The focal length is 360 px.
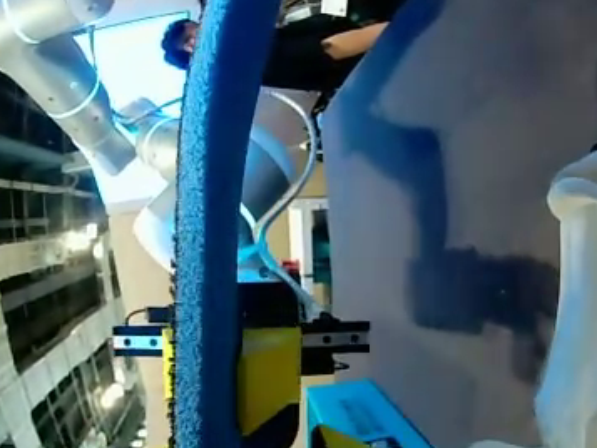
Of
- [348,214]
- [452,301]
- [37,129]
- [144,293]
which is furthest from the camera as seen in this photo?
[37,129]

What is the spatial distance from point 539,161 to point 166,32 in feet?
4.86

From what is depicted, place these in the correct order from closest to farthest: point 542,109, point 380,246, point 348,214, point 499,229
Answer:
point 542,109 → point 499,229 → point 380,246 → point 348,214

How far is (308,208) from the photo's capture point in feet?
5.82

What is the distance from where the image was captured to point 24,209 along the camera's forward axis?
4.53 meters

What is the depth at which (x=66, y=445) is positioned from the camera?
4.16 meters

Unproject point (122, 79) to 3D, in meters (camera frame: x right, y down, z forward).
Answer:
(-0.856, -0.781, 1.546)

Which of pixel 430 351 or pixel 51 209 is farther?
pixel 51 209

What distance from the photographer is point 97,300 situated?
6.30 m

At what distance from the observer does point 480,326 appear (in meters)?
0.34

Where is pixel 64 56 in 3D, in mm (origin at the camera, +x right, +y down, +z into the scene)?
(-300, -247, 364)

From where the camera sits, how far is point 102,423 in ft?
17.88

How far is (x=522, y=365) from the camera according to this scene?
0.26m

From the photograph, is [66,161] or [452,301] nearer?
[452,301]

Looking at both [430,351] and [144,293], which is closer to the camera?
[430,351]

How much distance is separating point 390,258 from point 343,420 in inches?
11.16

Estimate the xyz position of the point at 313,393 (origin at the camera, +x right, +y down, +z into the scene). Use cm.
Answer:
(3.4, 32.4, 62.7)

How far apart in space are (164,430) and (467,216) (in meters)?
2.68

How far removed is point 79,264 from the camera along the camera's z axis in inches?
232.08

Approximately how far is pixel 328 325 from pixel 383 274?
0.46 metres

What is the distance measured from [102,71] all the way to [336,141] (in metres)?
1.36

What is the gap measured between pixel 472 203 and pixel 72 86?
54.0 cm

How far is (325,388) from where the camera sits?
0.65 metres
